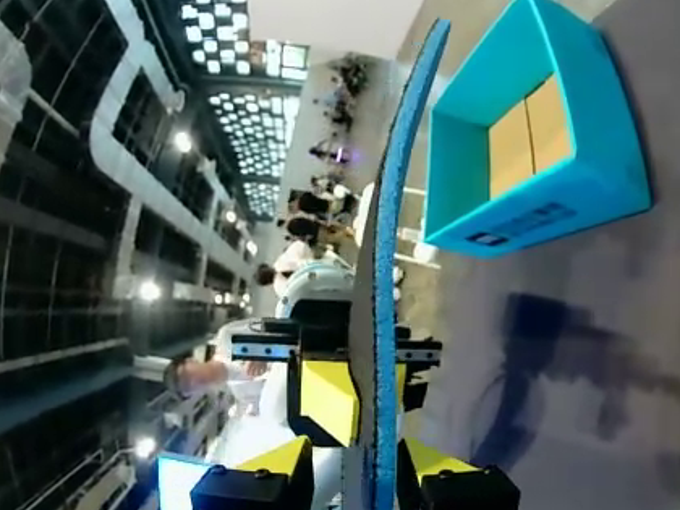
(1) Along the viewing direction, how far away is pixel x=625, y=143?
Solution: 10 inches.
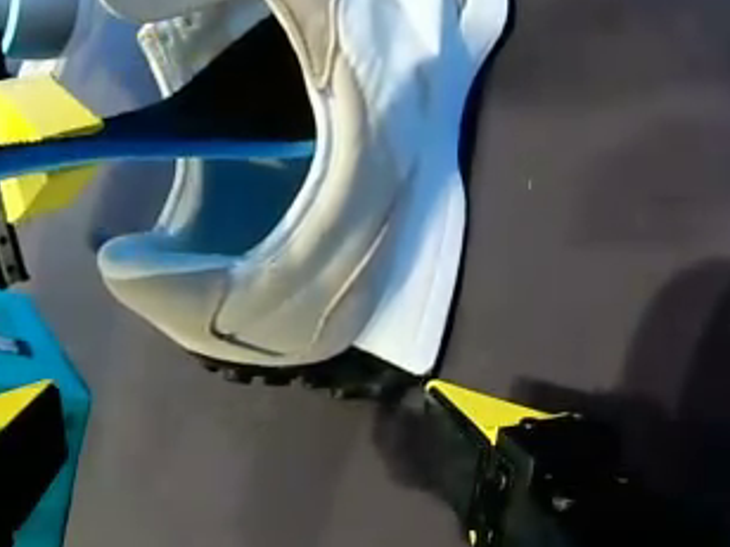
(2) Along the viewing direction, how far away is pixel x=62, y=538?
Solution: 15 inches.
